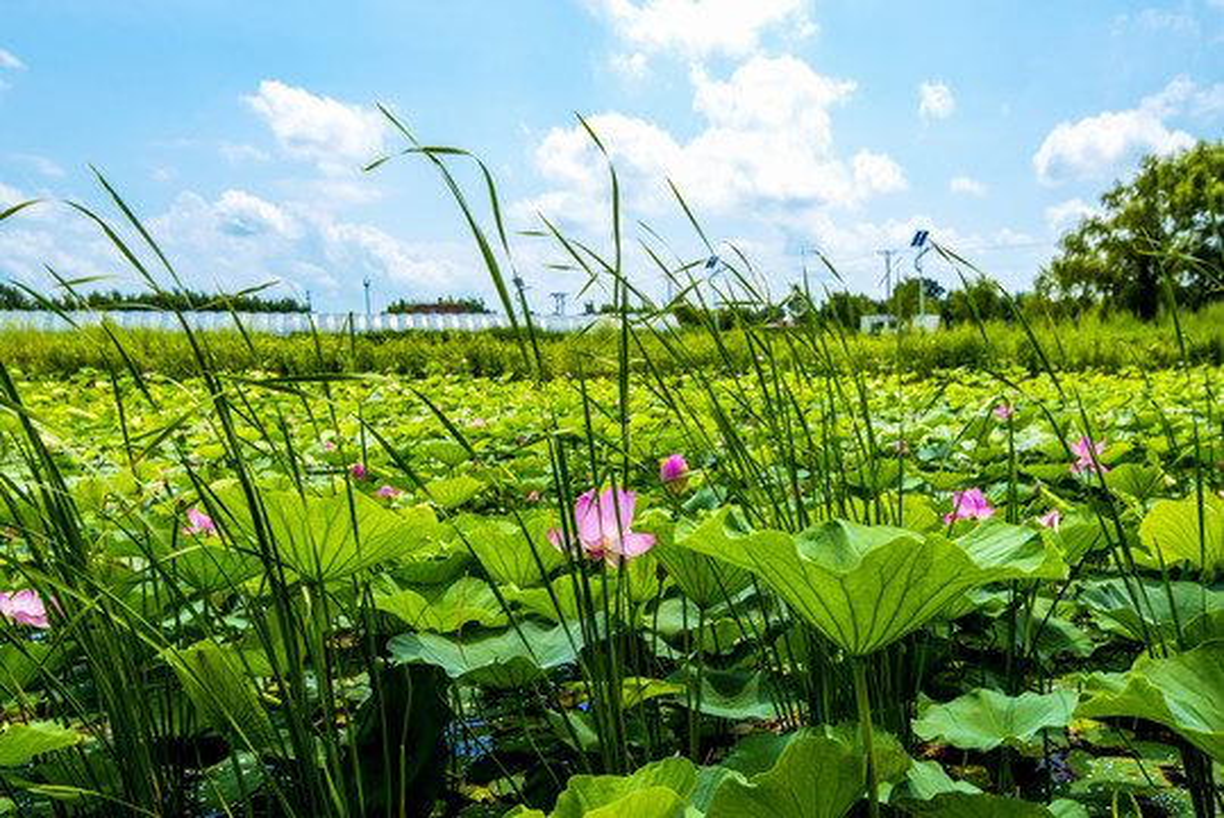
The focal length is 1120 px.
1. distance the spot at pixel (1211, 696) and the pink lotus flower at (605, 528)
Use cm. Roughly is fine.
99 cm
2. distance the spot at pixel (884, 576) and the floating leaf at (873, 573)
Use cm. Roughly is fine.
2 cm
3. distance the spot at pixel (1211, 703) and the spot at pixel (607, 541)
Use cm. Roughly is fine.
97 cm
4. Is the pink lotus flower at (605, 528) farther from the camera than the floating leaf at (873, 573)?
Yes
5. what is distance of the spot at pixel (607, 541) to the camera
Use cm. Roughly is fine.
201 cm
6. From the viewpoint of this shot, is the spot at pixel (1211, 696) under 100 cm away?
No
